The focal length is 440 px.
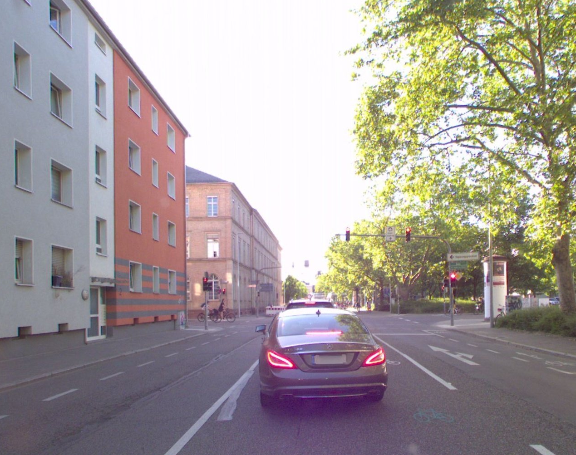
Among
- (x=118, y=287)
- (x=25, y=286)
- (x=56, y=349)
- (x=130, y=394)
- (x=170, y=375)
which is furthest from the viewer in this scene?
(x=118, y=287)

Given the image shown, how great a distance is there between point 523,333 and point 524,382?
437 inches

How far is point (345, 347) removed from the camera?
5.65 m

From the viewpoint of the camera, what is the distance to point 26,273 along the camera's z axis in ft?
44.3

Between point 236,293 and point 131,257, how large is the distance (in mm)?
27331

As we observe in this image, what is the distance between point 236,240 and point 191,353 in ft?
113

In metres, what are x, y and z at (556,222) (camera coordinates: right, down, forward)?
(9.07, -0.16, 14.54)

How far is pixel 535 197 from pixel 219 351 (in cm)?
1279

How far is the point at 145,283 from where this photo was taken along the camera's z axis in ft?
71.0

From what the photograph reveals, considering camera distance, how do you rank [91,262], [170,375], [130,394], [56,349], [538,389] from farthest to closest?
[91,262], [56,349], [170,375], [130,394], [538,389]

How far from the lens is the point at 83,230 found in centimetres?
1653

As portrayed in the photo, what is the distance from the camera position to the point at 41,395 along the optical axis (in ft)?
25.9

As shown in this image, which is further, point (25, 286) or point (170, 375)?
point (25, 286)

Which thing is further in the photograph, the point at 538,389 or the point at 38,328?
the point at 38,328

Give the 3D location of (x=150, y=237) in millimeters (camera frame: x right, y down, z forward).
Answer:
(-6865, 599, 22776)

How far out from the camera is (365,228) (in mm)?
48804

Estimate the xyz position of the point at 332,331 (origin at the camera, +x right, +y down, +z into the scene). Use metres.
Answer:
(0.65, 1.47, 6.12)

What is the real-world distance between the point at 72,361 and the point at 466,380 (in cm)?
1024

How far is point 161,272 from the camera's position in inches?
946

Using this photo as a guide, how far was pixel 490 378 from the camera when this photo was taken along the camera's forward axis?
810 cm

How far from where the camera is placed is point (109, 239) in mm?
18621

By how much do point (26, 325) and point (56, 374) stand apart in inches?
135

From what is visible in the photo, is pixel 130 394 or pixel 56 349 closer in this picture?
pixel 130 394
